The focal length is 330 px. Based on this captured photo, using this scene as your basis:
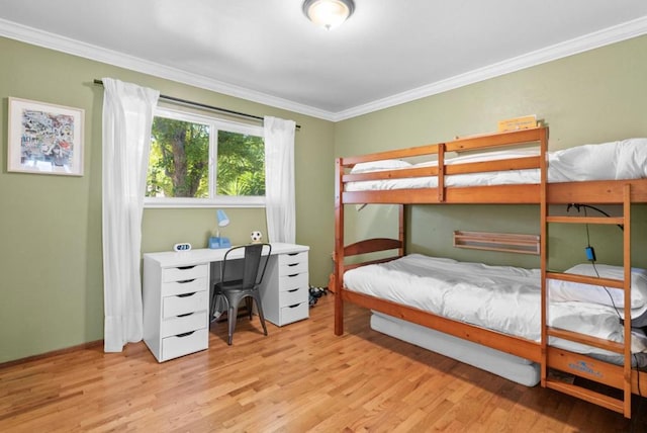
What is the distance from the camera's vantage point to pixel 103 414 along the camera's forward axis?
6.06ft

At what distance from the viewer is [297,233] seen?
414cm

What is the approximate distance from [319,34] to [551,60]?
189 centimetres

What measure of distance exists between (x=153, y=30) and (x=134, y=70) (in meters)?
0.60

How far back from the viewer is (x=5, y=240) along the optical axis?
2352mm

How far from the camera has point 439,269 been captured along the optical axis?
2873 mm

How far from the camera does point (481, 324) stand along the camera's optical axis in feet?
6.64

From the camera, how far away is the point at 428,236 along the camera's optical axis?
351 centimetres

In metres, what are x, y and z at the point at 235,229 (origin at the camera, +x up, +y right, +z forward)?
(-0.14, -0.95, 3.54)

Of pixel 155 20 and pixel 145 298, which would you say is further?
pixel 145 298

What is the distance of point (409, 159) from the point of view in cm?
362

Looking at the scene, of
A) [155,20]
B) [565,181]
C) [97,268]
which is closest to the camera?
[565,181]

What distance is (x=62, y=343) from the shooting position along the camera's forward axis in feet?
8.48

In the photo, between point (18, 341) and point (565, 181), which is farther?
point (18, 341)

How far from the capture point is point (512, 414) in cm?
184

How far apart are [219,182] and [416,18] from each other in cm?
233

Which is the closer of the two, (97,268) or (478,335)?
(478,335)

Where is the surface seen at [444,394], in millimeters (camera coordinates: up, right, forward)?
(-1100, 749, 2049)

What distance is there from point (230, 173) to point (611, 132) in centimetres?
331

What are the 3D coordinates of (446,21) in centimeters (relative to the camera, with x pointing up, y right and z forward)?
(135, 85, 229)

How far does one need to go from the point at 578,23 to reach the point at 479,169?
52.3 inches

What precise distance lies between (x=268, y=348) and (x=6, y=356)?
6.09ft

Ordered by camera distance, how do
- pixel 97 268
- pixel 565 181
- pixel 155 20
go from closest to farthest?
1. pixel 565 181
2. pixel 155 20
3. pixel 97 268
